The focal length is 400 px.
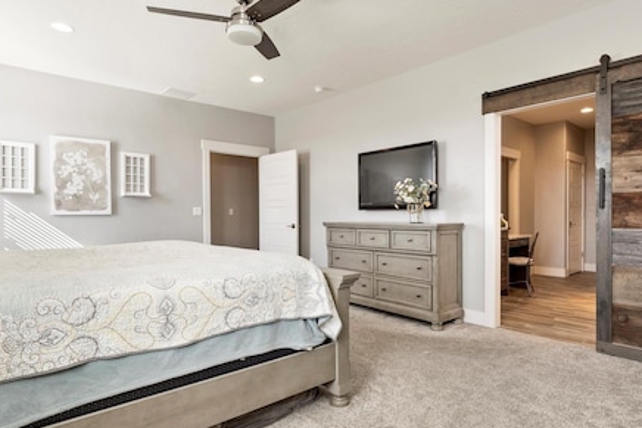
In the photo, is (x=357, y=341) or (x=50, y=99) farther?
(x=50, y=99)

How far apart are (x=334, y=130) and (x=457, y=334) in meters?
2.91

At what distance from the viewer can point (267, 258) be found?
2121 millimetres

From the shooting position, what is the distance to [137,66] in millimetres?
3968

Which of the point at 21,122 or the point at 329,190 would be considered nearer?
the point at 21,122

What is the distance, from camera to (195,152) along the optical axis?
5203 millimetres

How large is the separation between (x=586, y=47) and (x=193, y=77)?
3.63 m

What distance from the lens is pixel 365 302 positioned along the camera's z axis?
13.6 feet

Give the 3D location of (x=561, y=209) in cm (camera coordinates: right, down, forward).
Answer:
(384, -7, 619)

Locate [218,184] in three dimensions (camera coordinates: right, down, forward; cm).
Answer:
(-169, -49, 665)

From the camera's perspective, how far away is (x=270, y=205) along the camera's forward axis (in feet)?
18.5

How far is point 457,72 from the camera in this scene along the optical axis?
3744 millimetres

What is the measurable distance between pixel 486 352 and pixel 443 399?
2.94ft

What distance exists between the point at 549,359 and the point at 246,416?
210 cm

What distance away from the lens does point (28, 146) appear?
4.07 metres

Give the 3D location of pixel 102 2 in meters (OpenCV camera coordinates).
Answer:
(-1.50, -1.47, 2.78)

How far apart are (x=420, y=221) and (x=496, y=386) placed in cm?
198

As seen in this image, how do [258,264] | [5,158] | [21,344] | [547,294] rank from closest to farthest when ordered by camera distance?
[21,344] → [258,264] → [5,158] → [547,294]

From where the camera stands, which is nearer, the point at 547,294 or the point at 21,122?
the point at 21,122

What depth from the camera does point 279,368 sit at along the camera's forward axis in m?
1.93

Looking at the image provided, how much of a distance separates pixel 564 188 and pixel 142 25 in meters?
6.20

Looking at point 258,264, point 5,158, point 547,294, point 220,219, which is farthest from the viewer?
point 220,219

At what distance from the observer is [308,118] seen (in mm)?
5474
